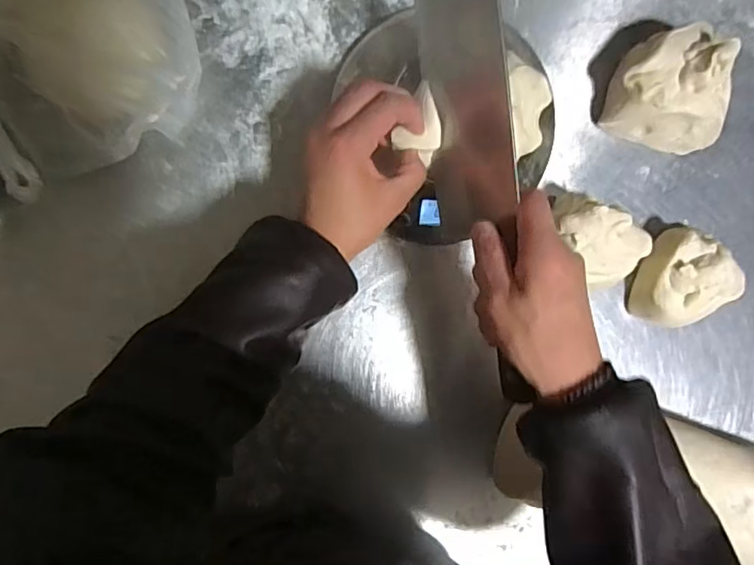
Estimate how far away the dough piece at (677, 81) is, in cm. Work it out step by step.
Edges: (697, 22), (658, 152)
Physical span ≈ 11.3 cm
Span in pixels = √((697 − 658)² + (152 − 22)²) = 136 px
Focal length ≈ 550 px
Distance from the camera = focal length × physical span ÷ span in pixels = 550 × 11.3 ÷ 136 = 45.7 cm
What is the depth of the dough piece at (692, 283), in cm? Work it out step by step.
Edges: (627, 287), (745, 286)
Physical span ≈ 10.8 cm
Span in pixels = √((745 − 627)² + (287 − 286)²) = 118 px
Distance from the camera = focal length × physical span ÷ span in pixels = 550 × 10.8 ÷ 118 = 50.3 cm
